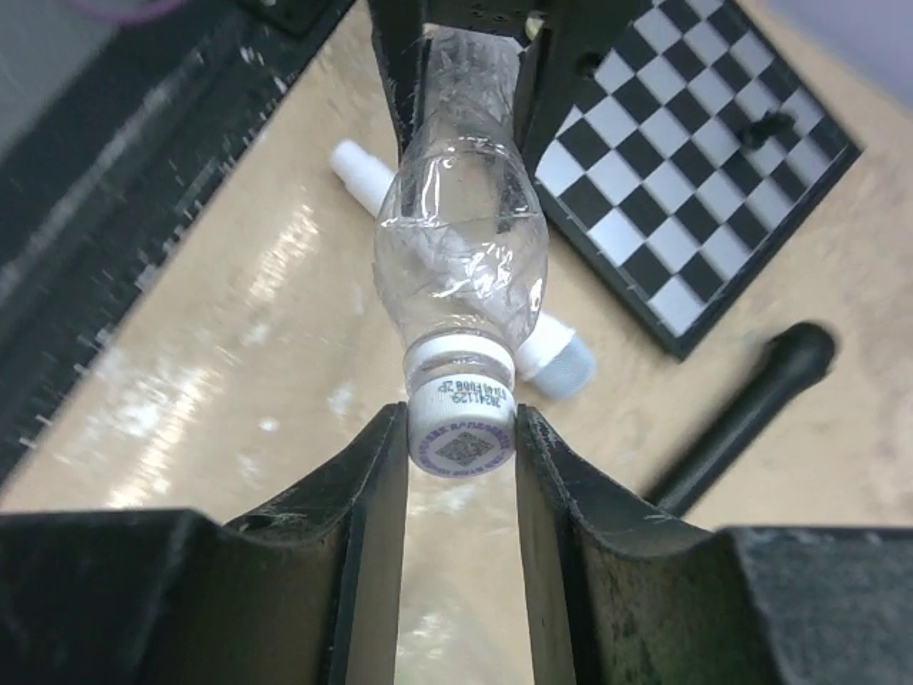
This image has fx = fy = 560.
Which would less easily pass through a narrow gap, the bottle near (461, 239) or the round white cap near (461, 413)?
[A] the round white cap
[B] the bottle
B
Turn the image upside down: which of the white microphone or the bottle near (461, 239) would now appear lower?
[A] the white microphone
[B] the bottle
B
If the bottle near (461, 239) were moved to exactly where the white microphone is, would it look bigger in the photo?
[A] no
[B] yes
A
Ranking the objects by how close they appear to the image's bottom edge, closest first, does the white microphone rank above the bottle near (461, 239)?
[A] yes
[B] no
A
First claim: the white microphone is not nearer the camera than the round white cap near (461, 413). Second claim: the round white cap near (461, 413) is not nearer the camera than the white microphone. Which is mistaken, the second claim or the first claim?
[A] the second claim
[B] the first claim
A
